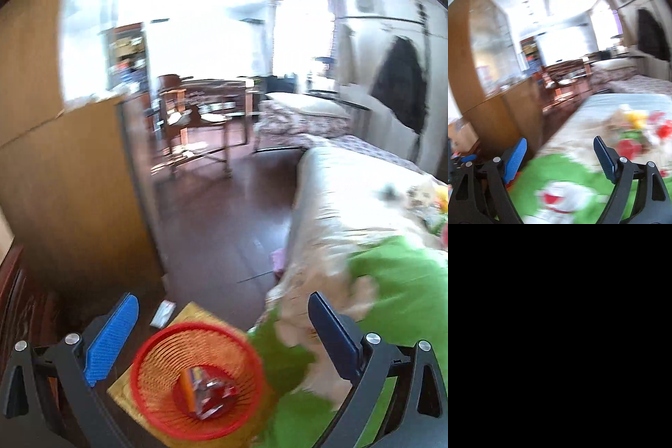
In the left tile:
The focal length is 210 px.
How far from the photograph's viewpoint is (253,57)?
2784 mm

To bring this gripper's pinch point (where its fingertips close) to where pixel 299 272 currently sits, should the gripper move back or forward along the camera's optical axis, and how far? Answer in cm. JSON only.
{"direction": "forward", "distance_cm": 16.1}

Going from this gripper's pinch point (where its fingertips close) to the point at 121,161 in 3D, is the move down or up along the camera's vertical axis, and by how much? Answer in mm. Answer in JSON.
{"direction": "up", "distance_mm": 195}

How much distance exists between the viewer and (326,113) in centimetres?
144.3

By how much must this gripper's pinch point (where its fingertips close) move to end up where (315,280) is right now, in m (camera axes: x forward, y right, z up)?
(0.110, 0.114, -0.028)

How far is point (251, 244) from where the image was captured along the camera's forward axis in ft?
3.249

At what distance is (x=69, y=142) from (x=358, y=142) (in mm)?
1909

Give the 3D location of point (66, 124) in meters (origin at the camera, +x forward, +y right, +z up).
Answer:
(0.348, -0.363, 0.236)

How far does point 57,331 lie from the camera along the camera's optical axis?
1.512 ft

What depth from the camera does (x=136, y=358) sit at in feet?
0.912

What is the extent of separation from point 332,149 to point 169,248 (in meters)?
0.809

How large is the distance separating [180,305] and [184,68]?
131.97 inches

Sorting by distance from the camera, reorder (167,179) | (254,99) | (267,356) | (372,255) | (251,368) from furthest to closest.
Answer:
(254,99) → (167,179) → (267,356) → (251,368) → (372,255)

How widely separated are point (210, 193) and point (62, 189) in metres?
1.013

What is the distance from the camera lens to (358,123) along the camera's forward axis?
1678 millimetres

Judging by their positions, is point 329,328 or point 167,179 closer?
point 329,328

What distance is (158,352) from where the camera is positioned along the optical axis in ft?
1.075

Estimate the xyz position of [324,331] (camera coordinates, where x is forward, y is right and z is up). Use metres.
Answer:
(0.081, 0.047, -0.049)

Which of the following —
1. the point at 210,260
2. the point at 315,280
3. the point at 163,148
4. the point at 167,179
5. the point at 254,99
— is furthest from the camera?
the point at 254,99

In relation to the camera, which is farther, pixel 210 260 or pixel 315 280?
pixel 210 260

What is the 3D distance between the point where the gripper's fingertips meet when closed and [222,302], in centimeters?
66.9

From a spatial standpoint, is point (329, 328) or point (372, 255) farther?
point (372, 255)

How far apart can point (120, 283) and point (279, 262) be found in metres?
0.635

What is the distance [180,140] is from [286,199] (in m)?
1.137

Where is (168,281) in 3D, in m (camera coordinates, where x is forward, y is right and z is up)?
(0.833, -0.229, -0.234)

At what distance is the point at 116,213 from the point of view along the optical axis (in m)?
0.531

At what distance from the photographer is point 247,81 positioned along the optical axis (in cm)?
184.1
